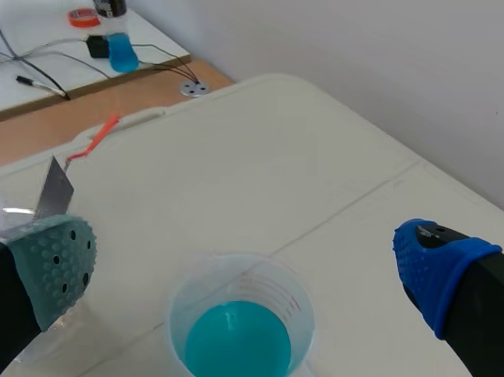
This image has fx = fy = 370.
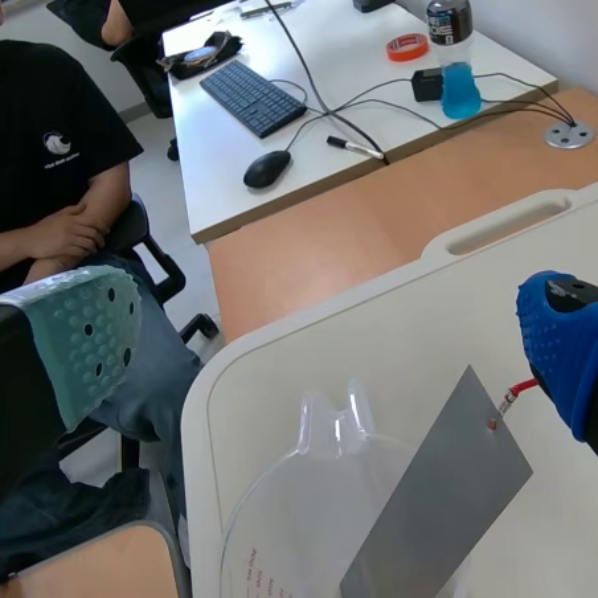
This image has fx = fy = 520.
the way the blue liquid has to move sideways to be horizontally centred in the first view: right.
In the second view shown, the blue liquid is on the right.
